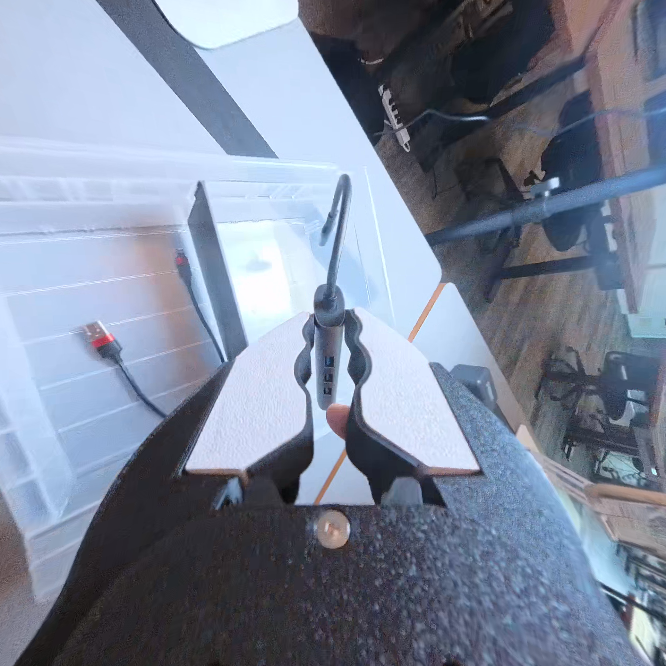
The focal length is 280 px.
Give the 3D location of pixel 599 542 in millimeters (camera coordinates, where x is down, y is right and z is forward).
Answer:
(3064, 3907, 4090)

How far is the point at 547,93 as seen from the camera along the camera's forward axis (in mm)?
2555

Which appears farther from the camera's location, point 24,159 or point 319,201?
point 319,201

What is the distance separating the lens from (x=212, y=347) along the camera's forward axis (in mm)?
274

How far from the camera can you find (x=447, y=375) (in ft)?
0.294

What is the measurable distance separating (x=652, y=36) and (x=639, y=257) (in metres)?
1.059

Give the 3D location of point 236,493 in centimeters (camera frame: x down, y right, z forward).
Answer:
(3.5, -2.1, 6.2)

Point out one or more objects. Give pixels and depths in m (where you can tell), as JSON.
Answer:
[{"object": "black divider", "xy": [212, 281]}, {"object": "clear plastic bin", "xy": [72, 223]}, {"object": "slim grey USB hub", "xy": [327, 360], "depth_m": 0.151}]

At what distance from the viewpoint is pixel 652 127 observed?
144.2 centimetres

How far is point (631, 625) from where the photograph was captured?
143.8cm

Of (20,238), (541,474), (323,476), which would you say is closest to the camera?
(541,474)

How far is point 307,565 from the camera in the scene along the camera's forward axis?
0.148ft

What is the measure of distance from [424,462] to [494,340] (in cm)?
236.3

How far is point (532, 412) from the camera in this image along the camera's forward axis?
2557 millimetres

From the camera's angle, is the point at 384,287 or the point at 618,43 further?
the point at 618,43

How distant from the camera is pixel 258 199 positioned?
24.8 centimetres

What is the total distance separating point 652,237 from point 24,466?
2.560m

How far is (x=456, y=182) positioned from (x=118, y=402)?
206.1cm
